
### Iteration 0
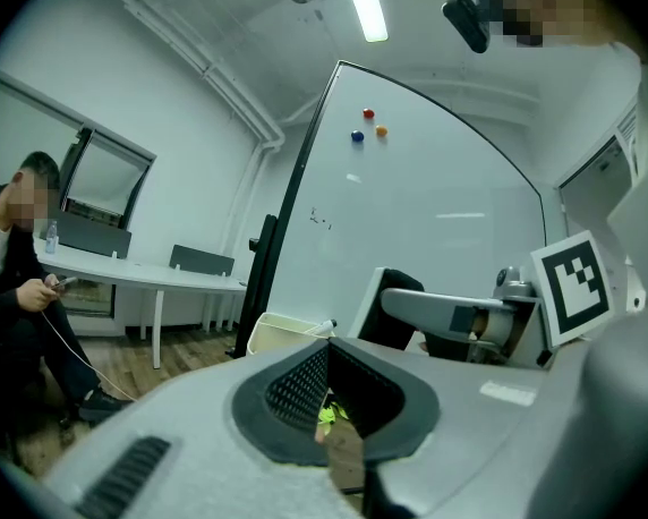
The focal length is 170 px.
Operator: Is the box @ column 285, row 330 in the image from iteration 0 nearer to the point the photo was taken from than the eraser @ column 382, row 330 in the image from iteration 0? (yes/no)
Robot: no

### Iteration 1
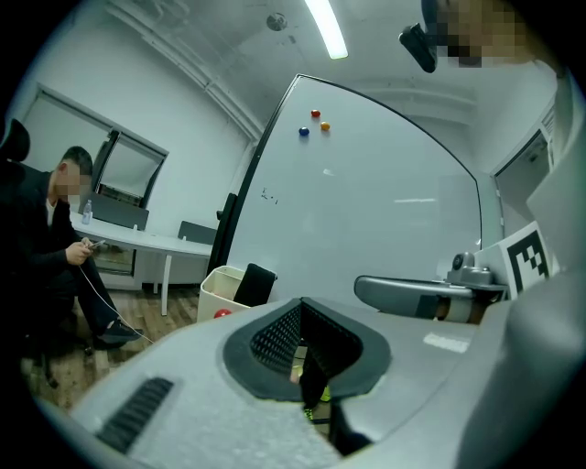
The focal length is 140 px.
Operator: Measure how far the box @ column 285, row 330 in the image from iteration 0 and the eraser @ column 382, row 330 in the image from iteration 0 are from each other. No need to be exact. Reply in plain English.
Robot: I get 148 millimeters.
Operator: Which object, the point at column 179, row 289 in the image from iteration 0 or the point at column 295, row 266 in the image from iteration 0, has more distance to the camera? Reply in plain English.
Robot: The point at column 179, row 289 in the image from iteration 0 is more distant.
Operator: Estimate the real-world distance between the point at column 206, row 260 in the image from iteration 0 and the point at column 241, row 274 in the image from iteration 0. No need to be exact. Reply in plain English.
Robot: Close to 529 millimeters.
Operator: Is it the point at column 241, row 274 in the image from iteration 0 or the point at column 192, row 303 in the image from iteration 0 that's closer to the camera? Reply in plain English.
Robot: It's the point at column 192, row 303 in the image from iteration 0.
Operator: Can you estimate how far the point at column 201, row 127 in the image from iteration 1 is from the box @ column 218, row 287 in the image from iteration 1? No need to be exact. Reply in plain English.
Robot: roughly 2365 millimeters
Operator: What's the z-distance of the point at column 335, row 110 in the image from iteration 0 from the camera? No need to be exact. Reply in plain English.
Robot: About 333 millimeters from the camera.
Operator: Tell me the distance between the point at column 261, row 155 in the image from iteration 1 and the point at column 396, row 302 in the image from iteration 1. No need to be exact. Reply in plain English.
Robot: approx 391 millimeters
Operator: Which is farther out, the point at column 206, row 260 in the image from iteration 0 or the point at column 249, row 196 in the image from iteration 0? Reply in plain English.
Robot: The point at column 249, row 196 in the image from iteration 0 is further away.
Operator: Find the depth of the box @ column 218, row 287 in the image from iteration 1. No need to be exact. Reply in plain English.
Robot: 247 millimeters.
